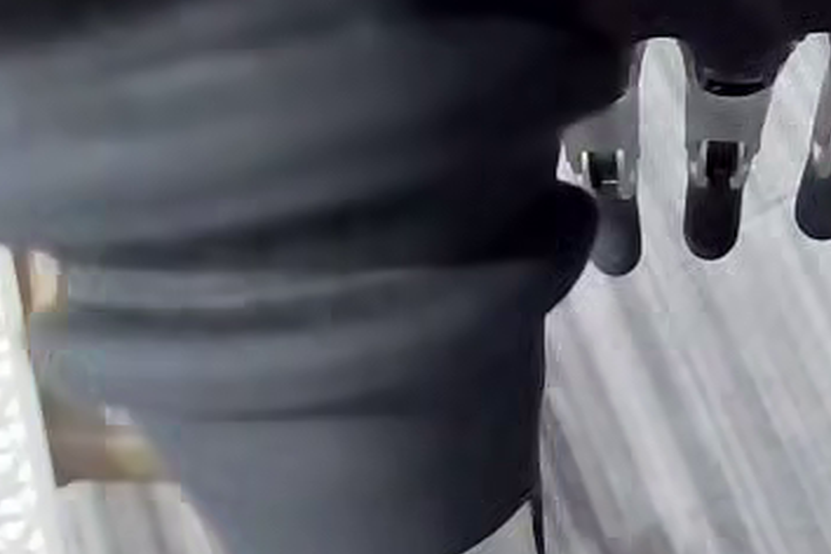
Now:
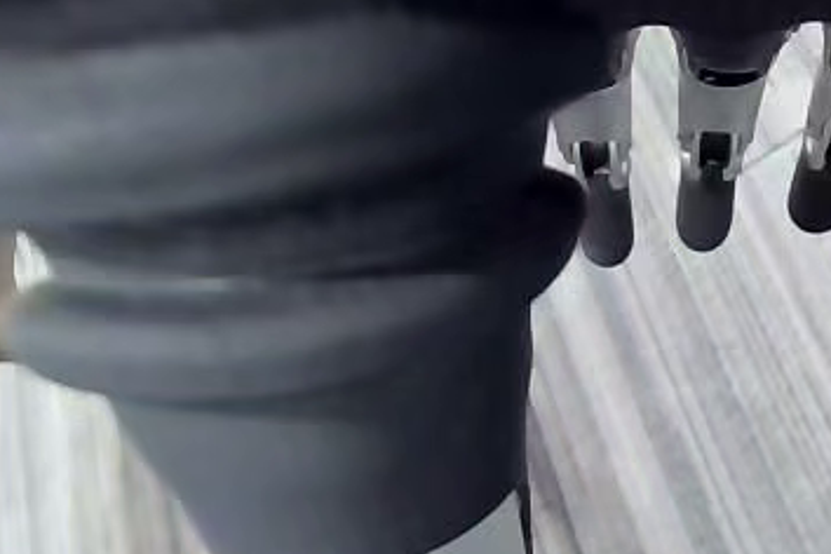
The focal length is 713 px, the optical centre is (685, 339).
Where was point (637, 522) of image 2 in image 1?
[674, 549]
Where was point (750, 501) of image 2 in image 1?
[789, 534]
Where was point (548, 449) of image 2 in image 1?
[579, 471]
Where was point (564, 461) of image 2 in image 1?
[597, 484]
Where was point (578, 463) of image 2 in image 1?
[611, 488]
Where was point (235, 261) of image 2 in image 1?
on the gripper
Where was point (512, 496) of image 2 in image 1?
on the gripper
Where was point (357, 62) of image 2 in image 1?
on the gripper
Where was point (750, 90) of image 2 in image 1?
on the gripper
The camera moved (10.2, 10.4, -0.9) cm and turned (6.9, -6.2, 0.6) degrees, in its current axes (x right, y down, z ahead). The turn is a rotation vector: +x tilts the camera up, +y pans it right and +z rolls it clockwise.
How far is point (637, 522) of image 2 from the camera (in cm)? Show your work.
Match in image 1: (674, 549)
Lens distortion: small
Without the rotation = (674, 549) rotated by (-6.9, 6.2, -0.6) degrees = (755, 647)
Shift in y = 647 − 522 = 125 px
Pixels from centre = 647 − 339 = 308 px
Depth = (focal length × move down − pixels from centre × move ahead) ÷ shift = (713 × 10.4 − 308 × (-0.9)) ÷ 125 = (7415.2 − (-277.2)) ÷ 125 = 7692.4 ÷ 125 = 61.5 cm
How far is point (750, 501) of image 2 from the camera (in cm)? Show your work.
Match in image 1: (789, 534)
Lens distortion: small
Without the rotation = (789, 534) rotated by (-6.9, 6.2, -0.6) degrees = (878, 634)
Shift in y = 634 − 501 = 133 px
Pixels from centre = 634 − 339 = 295 px
Depth = (focal length × move down − pixels from centre × move ahead) ÷ shift = (713 × 10.4 − 295 × (-0.9)) ÷ 133 = (7415.2 − (-265.5)) ÷ 133 = 7680.7 ÷ 133 = 57.7 cm
